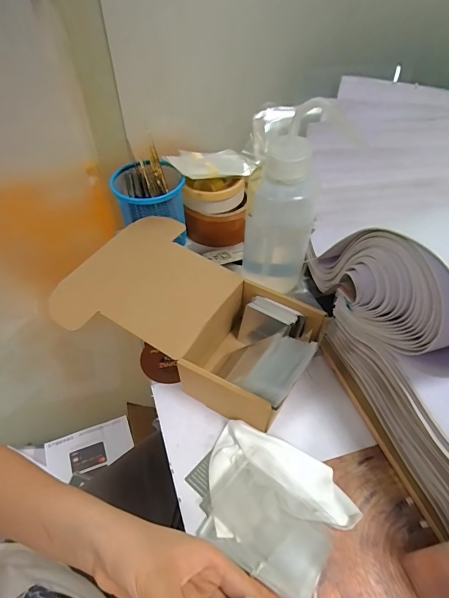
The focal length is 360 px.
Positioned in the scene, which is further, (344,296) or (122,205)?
(122,205)

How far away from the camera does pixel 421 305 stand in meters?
0.272

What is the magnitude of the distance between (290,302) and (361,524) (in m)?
0.210

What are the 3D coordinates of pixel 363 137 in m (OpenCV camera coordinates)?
(0.174, -0.199, 0.506)

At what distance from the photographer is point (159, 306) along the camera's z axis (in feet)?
1.191

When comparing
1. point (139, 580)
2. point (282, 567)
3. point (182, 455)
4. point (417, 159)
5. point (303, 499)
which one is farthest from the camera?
point (417, 159)

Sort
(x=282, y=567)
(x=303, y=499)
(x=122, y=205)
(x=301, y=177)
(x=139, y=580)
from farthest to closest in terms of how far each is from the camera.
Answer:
1. (x=122, y=205)
2. (x=301, y=177)
3. (x=303, y=499)
4. (x=282, y=567)
5. (x=139, y=580)

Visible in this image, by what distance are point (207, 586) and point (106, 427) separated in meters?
0.714

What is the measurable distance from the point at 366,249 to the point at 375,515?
0.224 meters

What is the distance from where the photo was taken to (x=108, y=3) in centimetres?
51.8

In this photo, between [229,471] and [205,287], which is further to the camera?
[205,287]

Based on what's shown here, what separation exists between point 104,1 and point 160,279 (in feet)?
1.245

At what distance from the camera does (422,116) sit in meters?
0.515

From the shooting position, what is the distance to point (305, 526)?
0.902 feet

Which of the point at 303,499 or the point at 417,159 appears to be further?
the point at 417,159

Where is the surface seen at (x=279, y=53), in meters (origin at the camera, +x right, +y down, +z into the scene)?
(0.128, -0.592, 0.991)

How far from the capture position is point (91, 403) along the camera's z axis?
92.4cm

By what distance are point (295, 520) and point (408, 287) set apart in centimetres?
20.1

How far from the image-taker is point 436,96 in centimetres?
50.8

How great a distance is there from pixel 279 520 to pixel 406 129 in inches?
19.50

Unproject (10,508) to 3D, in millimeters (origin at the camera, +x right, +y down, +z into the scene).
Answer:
(-183, 180, 272)

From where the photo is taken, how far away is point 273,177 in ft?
1.205

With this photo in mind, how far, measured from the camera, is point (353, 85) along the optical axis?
479mm
